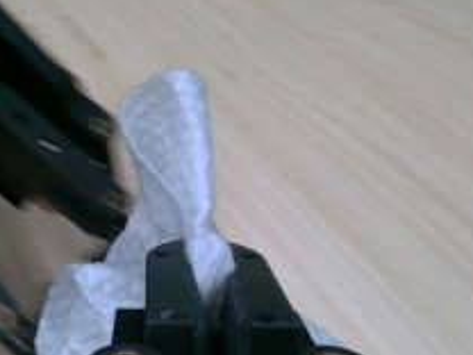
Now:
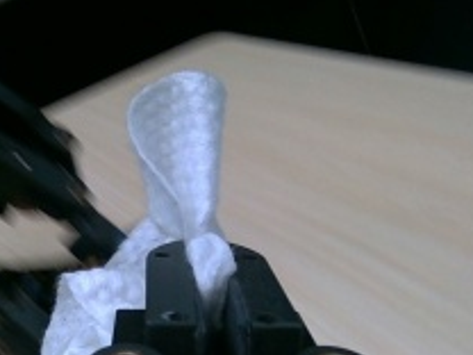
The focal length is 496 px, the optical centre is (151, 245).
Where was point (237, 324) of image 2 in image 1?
on the gripper
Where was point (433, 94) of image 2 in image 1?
out of view
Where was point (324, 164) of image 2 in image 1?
[446, 112]
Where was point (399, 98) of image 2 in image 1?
out of view
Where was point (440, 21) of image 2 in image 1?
out of view
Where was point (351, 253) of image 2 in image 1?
out of view
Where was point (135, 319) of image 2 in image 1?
on the gripper
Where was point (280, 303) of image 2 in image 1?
on the gripper
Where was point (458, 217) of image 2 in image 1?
out of view
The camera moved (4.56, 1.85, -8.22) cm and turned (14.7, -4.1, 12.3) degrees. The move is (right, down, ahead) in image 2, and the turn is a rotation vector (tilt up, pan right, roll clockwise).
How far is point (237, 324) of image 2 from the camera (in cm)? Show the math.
Match in image 1: it moves with the camera, so can't triangulate
Estimated depth ≈ 8.0 cm
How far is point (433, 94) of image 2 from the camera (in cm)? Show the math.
Match in image 1: out of view, so can't triangulate
Estimated depth ≈ 40.0 cm
